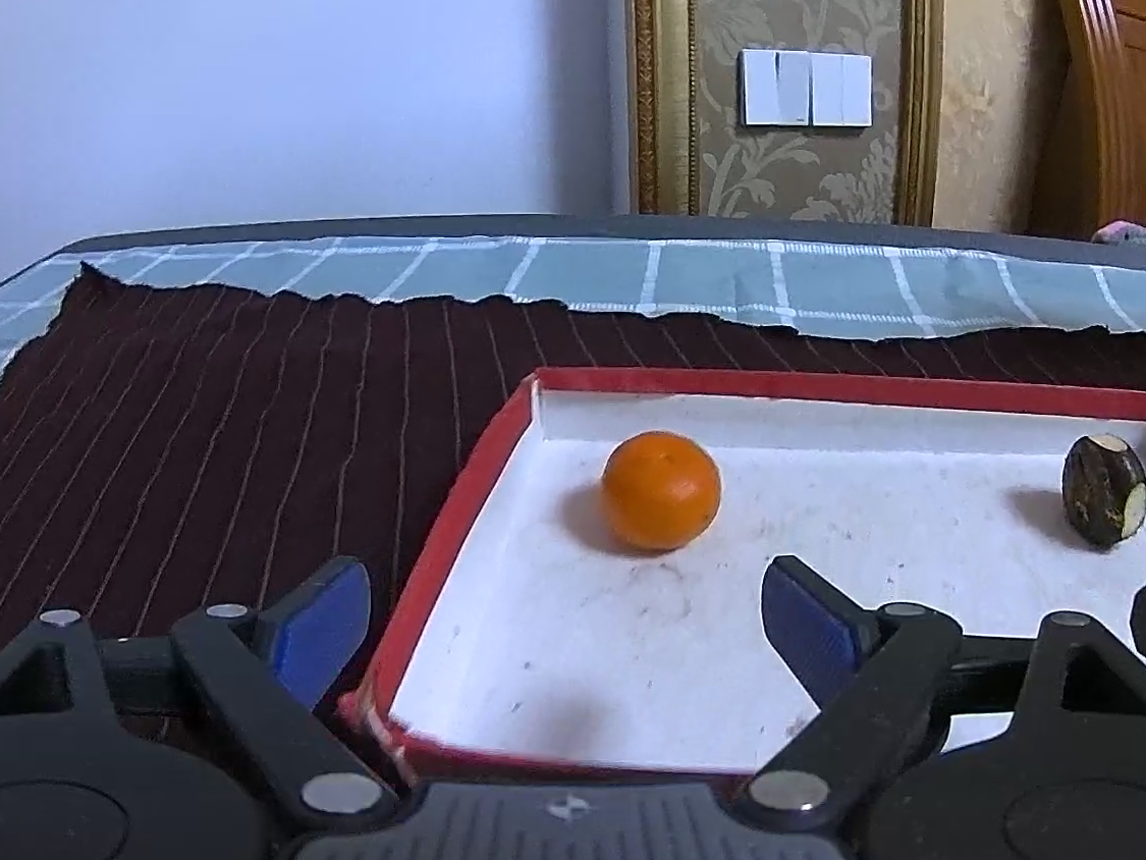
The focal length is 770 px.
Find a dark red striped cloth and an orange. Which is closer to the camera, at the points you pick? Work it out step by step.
Dark red striped cloth: at (169, 454), depth ≈ 33.7 cm
Orange: at (662, 482), depth ≈ 25.7 cm
Depths: 25.7 < 33.7
Answer: orange
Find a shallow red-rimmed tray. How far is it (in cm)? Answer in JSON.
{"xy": [537, 648], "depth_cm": 22.8}
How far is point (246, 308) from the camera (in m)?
0.49
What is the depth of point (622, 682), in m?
0.22
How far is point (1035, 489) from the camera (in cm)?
28.0
